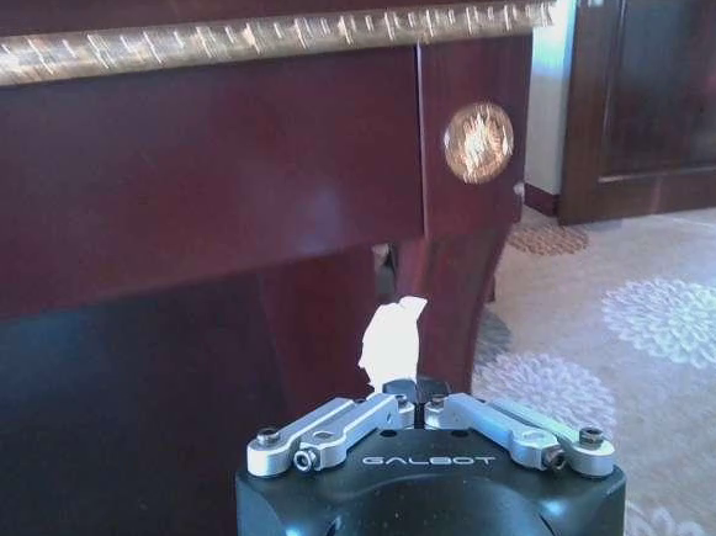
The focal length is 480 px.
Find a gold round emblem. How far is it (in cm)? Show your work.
Location: (480, 142)
Opposite edges: (478, 102), (478, 182)
Size in pixels = 182 - 102 = 80 px
Actual size: about 4.6 cm
Depth = focal length * actual size / size in pixels = 480 * 4.6 / 80 = 27.6 cm
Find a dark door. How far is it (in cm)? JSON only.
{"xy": [673, 89], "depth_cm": 169.8}
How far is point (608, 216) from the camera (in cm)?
188.5
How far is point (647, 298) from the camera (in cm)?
139.2
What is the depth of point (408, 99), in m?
0.255
